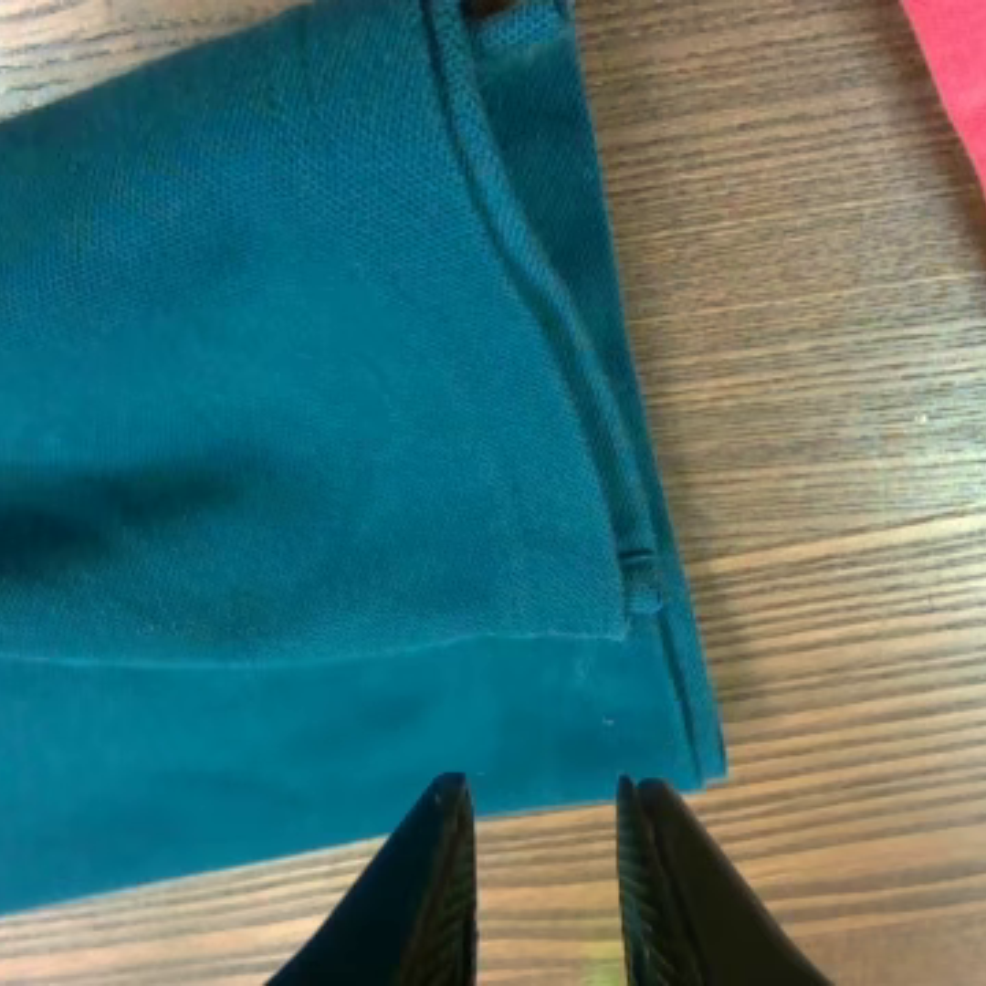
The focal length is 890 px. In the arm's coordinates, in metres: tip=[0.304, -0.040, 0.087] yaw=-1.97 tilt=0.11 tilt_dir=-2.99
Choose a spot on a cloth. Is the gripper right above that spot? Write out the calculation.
Cloth: at (187, 557)
Where the gripper would land: (545, 465)
Error right in the image ≈ -0.070 m
Error up in the image ≈ -0.020 m
Image right, in the arm's axes = (cos(yaw), sin(yaw)) = (cos(-1.97), sin(-1.97)) = (-0.389, -0.921)
Image up, in the arm's axes = (-sin(yaw), cos(yaw)) = (0.921, -0.389)
Move = error right × image right + error up × image up = -0.070 × (-0.389, -0.921) + (-0.020) × (0.921, -0.389) = (0.009, 0.072) m
New position = tip + move = (0.304, -0.040) + (0.009, 0.072) = (0.313, 0.032) m
Length of the move = √(0.009² + 0.072²) = 0.073 m
Lined up (within 0.02 m)? 0.073 ≥ 0.02, so no
